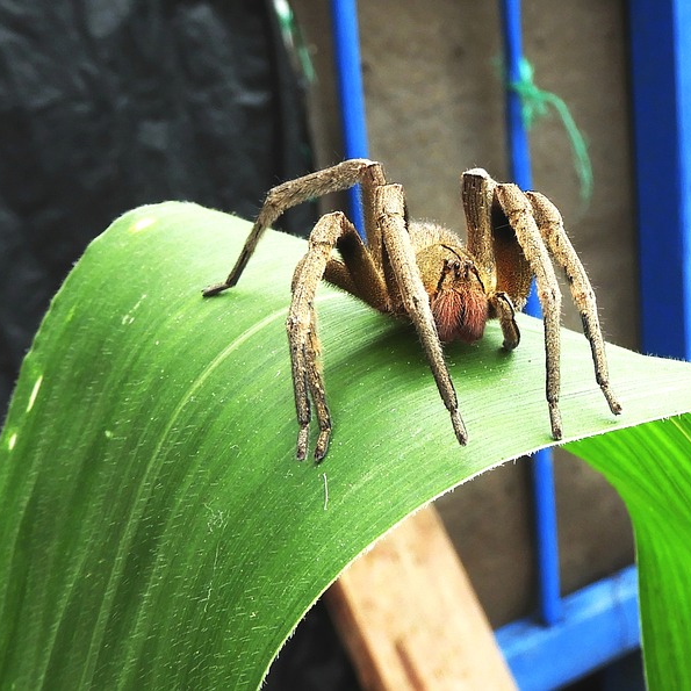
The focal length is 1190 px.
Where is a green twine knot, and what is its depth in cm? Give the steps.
Location: (556, 102)
Endpoints: (518, 65), (592, 196)
Apparent size = sqrt((592 - 518)**2 + (196 - 65)**2) = 150 px
Actual size ~ 8.6 cm
Depth = focal length * actual size / apparent size = 1190 * 8.6 / 150 = 68.2 cm
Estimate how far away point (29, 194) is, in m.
0.544
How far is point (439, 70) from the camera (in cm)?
66.3
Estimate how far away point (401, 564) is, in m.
0.621
